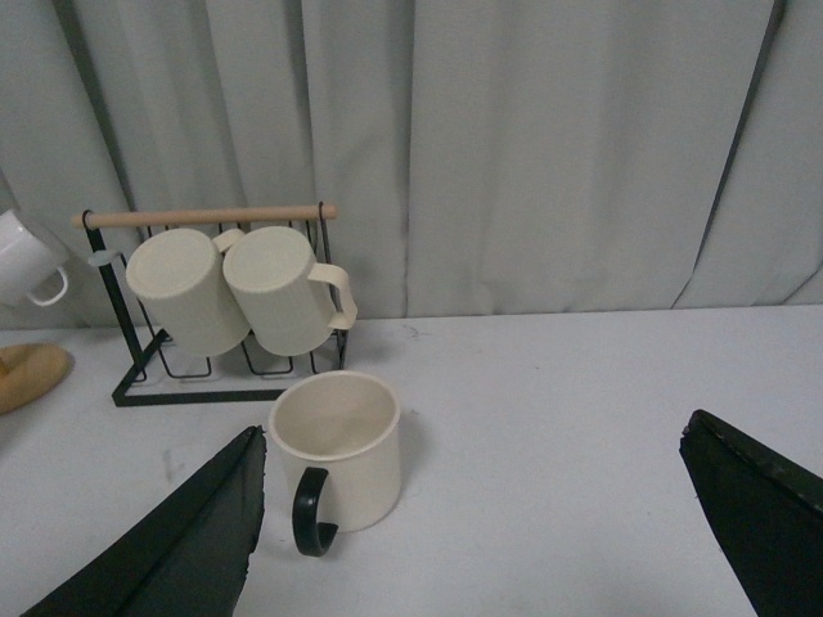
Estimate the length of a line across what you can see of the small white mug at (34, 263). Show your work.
Real size ~ 8.1 cm
Endpoints: (34, 221), (34, 302)
Size in pixels = 302 - 221 = 81 px
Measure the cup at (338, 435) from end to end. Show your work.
Real size ~ 11.8 cm
Endpoints: (324, 374), (360, 528)
Size in pixels = sqrt((360 - 324)**2 + (528 - 374)**2) = 158 px
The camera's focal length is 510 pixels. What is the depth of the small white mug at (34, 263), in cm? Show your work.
Depth = focal length * real size / size in pixels = 510 * 8.1 / 81 = 51.0 cm
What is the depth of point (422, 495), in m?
0.404
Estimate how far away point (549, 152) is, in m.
0.499
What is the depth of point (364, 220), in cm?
54.5
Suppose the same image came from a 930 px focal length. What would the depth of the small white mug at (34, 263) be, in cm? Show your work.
Depth = focal length * real size / size in pixels = 930 * 8.1 / 81 = 93.0 cm
